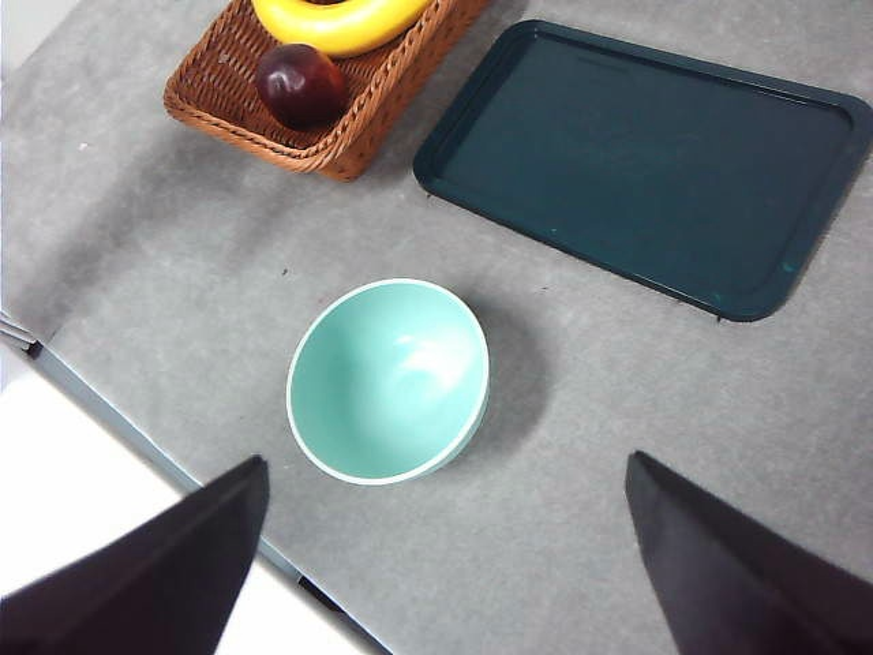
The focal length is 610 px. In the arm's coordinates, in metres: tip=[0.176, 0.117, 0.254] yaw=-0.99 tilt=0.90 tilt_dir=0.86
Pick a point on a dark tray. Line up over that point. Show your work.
Dark tray: at (641, 163)
Going straight down, the gripper lands at: (593, 583)
Error right in the image ≈ 0.059 m
Error up in the image ≈ 0.253 m
Image right, in the arm's axes = (cos(yaw), sin(yaw)) = (cos(-0.99), sin(-0.99)) = (0.549, -0.836)
Image up, in the arm's axes = (-sin(yaw), cos(yaw)) = (0.836, 0.549)
Move = error right × image right + error up × image up = 0.059 × (0.549, -0.836) + 0.253 × (0.836, 0.549) = (0.244, 0.090) m
New position = tip + move = (0.176, 0.117) + (0.244, 0.090) = (0.420, 0.207) m
Length of the move = √(0.244² + 0.090²) = 0.260 m
Lined up before the move (within 0.02 m)? 0.260 ≥ 0.02, so no
